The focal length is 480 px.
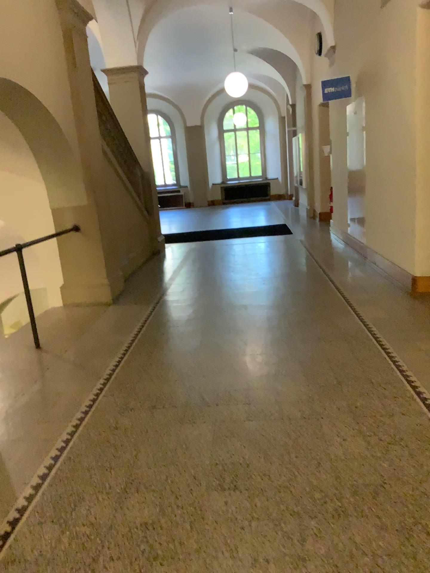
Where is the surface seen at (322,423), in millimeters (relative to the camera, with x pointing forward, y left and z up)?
(2691, -611, -804)

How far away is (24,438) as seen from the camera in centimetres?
280

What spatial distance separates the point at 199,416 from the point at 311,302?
2330mm

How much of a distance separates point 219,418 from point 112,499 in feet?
2.74

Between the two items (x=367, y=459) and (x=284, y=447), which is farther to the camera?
(x=284, y=447)

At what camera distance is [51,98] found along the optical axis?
4.70 meters

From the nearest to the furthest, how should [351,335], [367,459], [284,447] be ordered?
1. [367,459]
2. [284,447]
3. [351,335]

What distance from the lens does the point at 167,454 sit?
2.53 metres

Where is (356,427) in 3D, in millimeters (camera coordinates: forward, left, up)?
(2611, -776, -805)

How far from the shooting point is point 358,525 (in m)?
1.92

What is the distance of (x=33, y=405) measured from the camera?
127 inches

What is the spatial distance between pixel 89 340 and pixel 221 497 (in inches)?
101

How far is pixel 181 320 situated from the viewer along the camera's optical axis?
15.5ft

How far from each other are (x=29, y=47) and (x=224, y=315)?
2991 millimetres

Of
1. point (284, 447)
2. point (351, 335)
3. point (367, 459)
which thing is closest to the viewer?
point (367, 459)

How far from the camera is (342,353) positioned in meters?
3.60

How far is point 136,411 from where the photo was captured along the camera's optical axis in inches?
118

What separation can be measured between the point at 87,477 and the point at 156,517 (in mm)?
496

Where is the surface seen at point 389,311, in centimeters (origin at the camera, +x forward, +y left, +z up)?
(438, -161, -28)

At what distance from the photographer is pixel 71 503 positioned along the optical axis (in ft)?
7.21

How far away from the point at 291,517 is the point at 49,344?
3.03m

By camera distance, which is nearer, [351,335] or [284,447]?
[284,447]
